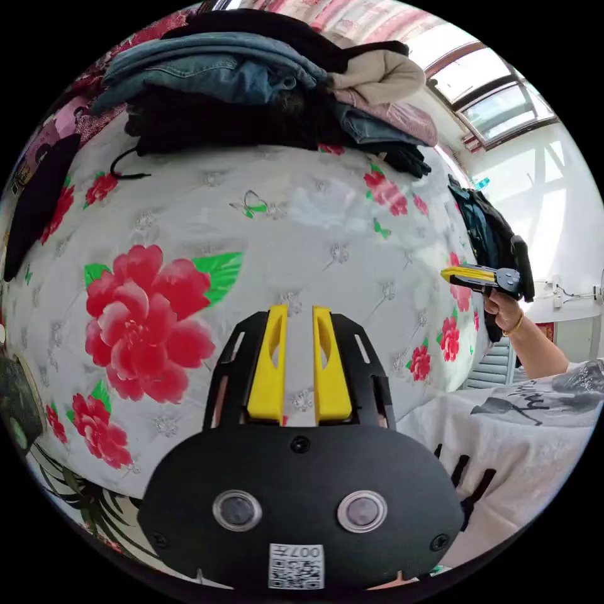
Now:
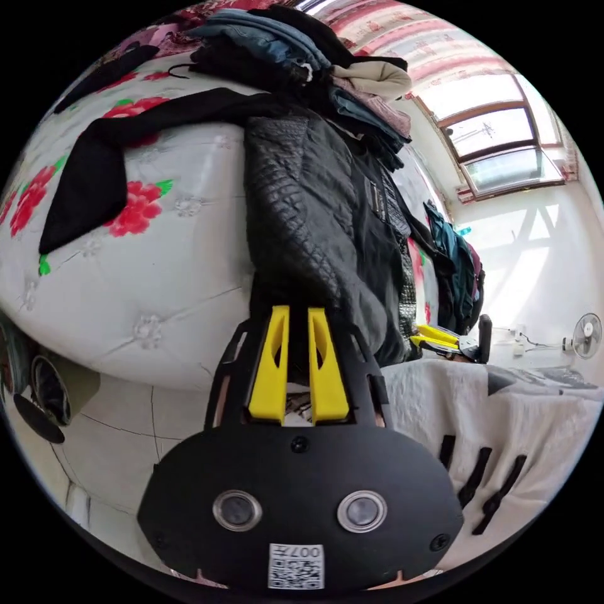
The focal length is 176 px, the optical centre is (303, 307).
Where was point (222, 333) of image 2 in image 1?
hidden
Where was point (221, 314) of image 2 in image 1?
hidden
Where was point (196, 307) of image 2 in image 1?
hidden
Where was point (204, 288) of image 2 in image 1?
hidden
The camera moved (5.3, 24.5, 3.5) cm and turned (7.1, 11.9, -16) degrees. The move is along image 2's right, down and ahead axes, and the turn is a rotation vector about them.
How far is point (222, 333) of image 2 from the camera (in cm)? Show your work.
In image 1: hidden, so can't triangulate
Estimated depth ≈ 15.9 cm
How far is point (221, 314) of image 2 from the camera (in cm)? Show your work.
In image 1: hidden, so can't triangulate
Estimated depth ≈ 16.0 cm
